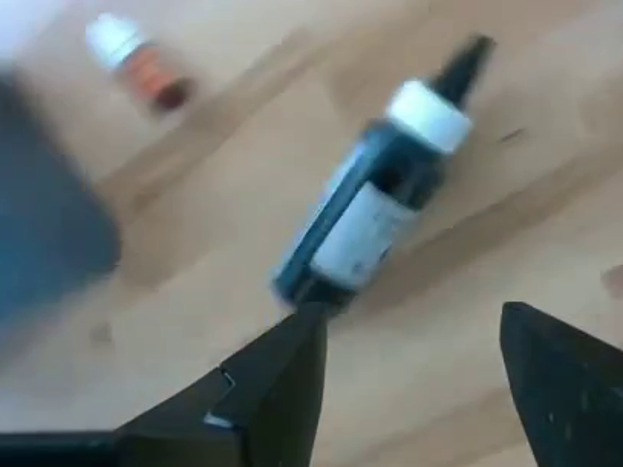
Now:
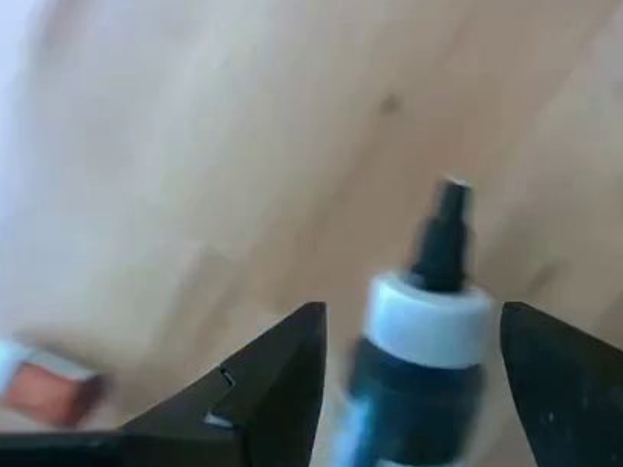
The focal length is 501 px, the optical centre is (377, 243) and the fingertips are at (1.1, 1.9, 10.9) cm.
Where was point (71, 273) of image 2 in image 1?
[195, 0]
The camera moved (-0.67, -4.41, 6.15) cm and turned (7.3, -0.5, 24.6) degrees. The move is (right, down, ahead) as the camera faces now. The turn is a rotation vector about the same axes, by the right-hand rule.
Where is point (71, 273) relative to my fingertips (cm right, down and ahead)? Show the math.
Match in image 1: (195, 0)
Lens distortion: small
Without the rotation = (195, 0) rotated by (-7.3, 0.5, -24.6) degrees = (139, 164)
Parallax in y = 164 - 273 = -109 px
Pixels from centre = 164 - 243 = -79 px
Depth = (focal length × move down - pixels from centre × move ahead) / parallax = (501 × (-4.41) - (-79) × 6.15) / (-109) = (-2209.41 - (-485.85)) / (-109) = -1723.56 / (-109) = 15.8 cm
Right of the camera ≈ -9.8 cm
Down from the camera ≈ 1.0 cm
From the fingertips = (right, down, depth) - fingertips = (-9.8, 1.0, 15.8) - (1.1, 1.9, 10.9) = (-10.9, -0.9, 4.9) cm
Between the fingers? no
